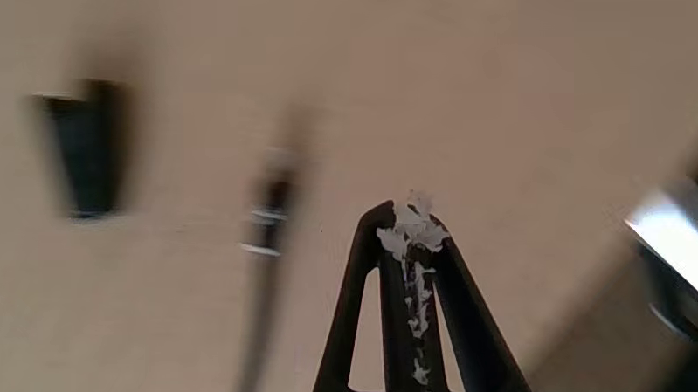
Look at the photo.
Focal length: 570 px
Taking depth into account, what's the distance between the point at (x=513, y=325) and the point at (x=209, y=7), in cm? Around 17.7 cm.
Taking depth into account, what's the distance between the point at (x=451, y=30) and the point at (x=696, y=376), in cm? Around 19.1 cm.
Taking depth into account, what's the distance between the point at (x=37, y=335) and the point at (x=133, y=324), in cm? Around 5.6 cm.
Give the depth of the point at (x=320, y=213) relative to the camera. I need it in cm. Around 23.6 cm.
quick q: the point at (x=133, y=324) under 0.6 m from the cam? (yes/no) Yes.
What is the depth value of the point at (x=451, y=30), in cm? Around 21.7 cm.
